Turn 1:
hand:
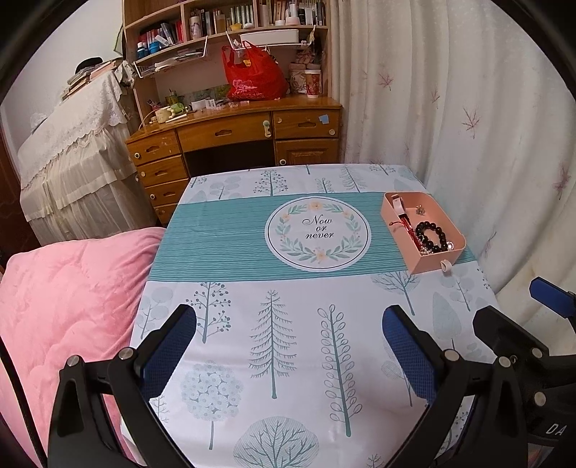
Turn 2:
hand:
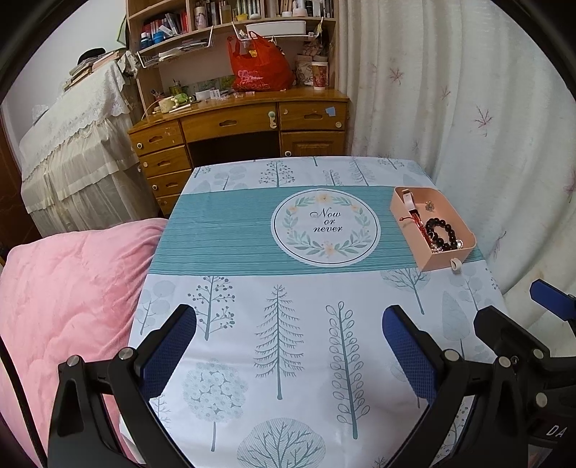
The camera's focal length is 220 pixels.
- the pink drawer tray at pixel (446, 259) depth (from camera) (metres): 0.296
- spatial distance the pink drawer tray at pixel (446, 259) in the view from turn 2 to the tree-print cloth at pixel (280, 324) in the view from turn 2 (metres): 0.284
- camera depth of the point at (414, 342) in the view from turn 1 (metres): 0.073
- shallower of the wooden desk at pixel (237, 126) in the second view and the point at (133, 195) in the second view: wooden desk at pixel (237, 126) in the second view
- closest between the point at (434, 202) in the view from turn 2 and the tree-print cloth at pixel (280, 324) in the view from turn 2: tree-print cloth at pixel (280, 324) in the view from turn 2
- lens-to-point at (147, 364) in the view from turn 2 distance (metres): 0.060
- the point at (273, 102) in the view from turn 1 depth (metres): 0.972
